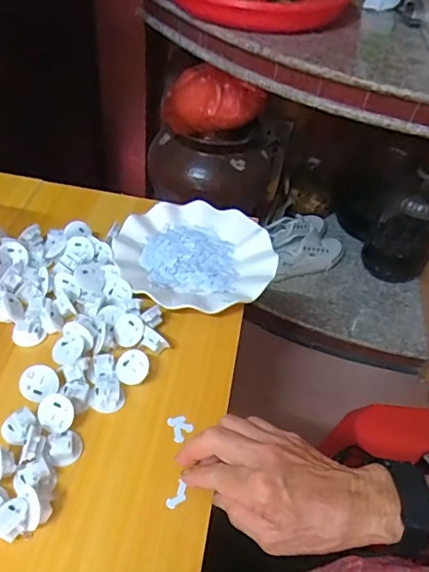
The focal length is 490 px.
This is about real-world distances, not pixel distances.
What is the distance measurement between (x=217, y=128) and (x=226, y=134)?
27 millimetres

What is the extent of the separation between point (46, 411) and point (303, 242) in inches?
38.98

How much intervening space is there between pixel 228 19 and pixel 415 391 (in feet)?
2.832

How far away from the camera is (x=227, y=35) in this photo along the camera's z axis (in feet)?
3.083

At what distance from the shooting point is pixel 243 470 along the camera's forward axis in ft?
1.087

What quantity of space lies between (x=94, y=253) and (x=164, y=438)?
0.241 m

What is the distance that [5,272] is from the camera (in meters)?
0.519

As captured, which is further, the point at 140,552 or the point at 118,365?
the point at 118,365

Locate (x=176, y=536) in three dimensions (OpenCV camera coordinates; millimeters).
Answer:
(-29, 191, 351)

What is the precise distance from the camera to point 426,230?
1199 millimetres

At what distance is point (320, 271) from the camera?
1.292m

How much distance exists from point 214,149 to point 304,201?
39.4 cm

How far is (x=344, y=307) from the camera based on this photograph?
1.224 metres

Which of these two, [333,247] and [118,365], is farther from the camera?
[333,247]

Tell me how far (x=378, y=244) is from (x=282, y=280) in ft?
0.929

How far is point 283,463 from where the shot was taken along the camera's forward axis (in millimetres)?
328

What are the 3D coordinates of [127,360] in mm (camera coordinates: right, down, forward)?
(-82, 71, 451)

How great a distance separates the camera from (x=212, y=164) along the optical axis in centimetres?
117.4

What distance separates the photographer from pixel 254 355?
3.892 ft

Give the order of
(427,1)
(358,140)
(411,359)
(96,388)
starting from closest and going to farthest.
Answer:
(96,388)
(427,1)
(411,359)
(358,140)

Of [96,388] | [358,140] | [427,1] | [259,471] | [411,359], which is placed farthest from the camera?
[358,140]

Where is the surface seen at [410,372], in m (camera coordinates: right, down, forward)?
(0.459, 0.207, 1.155)

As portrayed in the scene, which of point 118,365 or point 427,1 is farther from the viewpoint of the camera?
point 427,1
